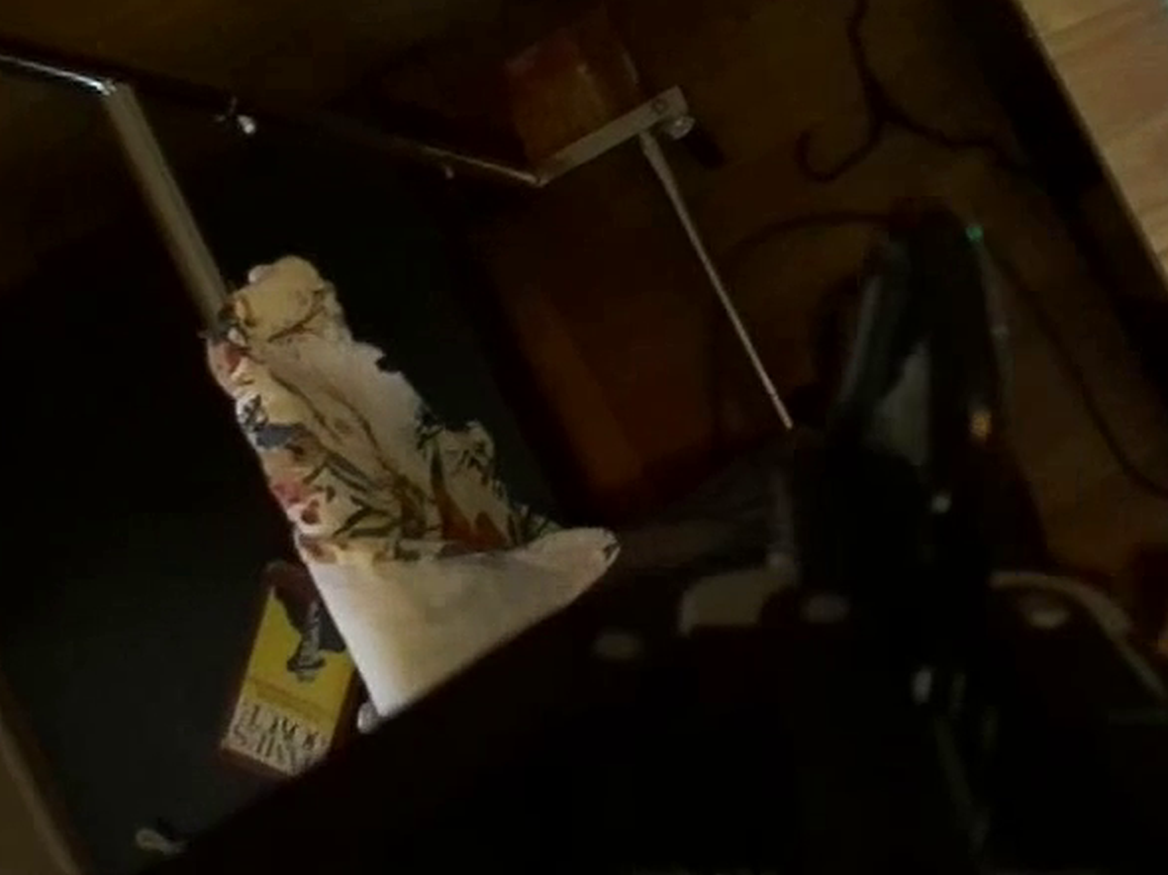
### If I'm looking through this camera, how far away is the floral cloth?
32.7 inches

